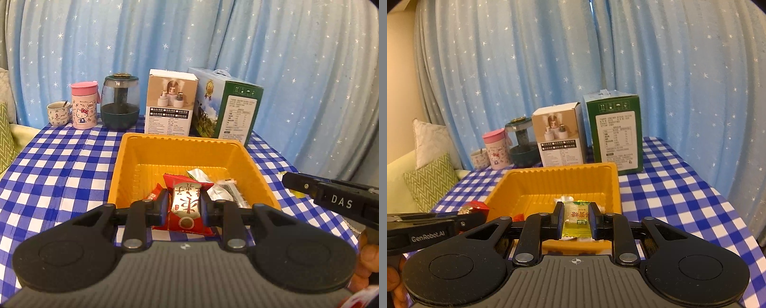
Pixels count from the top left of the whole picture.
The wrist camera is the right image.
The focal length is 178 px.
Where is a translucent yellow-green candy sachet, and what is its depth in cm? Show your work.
Position in the image: (576, 219)
Opposite edges: (576, 200), (576, 237)
Apparent size = 237 − 200 = 37 px
True size ≈ 2.7 cm
Distance from the camera = focal length × true size / apparent size = 178 × 2.7 / 37 = 13.0 cm
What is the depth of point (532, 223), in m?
0.083
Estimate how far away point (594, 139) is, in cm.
42.3
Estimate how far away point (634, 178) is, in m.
0.441
